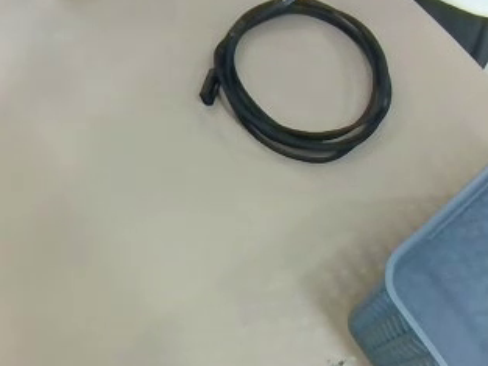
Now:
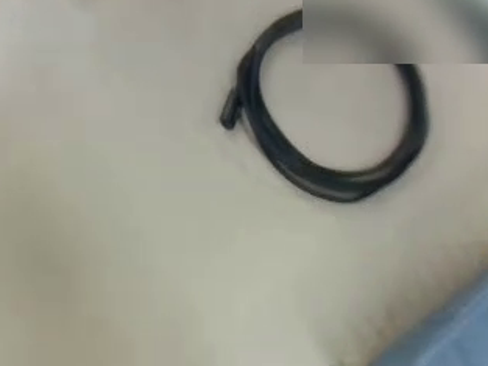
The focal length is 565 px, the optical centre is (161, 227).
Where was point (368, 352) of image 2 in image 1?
[351, 298]
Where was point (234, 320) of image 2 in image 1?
[221, 269]
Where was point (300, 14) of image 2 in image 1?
[271, 4]
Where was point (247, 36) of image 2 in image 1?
[221, 26]
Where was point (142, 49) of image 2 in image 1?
[128, 41]
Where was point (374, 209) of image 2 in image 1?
[348, 165]
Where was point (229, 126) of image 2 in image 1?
[209, 103]
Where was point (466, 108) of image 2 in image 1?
[428, 77]
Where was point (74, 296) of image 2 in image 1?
[71, 255]
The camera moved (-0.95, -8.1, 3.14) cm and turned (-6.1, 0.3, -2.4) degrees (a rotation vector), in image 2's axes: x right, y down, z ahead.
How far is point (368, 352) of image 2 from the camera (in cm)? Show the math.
Same point in image 1: (351, 298)
Lens distortion: too large to triangulate
Depth ~ 40.2 cm
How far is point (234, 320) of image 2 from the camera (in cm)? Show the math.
Same point in image 1: (221, 269)
Lens distortion: small
Without the rotation = (221, 269) rotated by (6.1, -0.3, 2.4) degrees = (217, 211)
Parallax in y = 211 - 320 = -109 px
Pixels from centre = 211 - 227 = -16 px
Depth = (focal length * move down - pixels from centre * move ahead) / parallax = (565 * (-8.1) - (-16) * 3.14) / (-109) = (-4576.5 - (-50.24)) / (-109) = -4526.26 / (-109) = 41.5 cm
